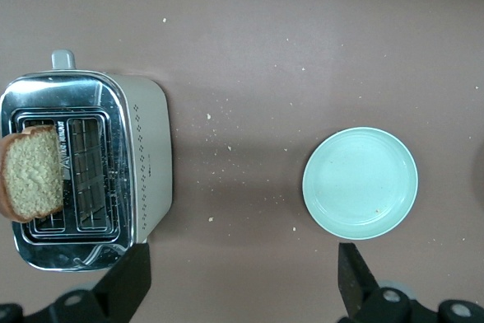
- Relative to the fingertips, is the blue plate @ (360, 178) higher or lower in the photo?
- higher
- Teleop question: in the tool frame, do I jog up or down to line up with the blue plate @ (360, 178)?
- down
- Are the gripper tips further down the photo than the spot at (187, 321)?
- no
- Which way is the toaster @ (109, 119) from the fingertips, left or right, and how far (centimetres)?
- 17.1 cm left
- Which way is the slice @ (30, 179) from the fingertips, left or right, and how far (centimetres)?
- 25.6 cm left
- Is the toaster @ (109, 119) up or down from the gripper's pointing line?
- up
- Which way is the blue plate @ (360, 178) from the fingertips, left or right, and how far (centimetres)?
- 17.7 cm right
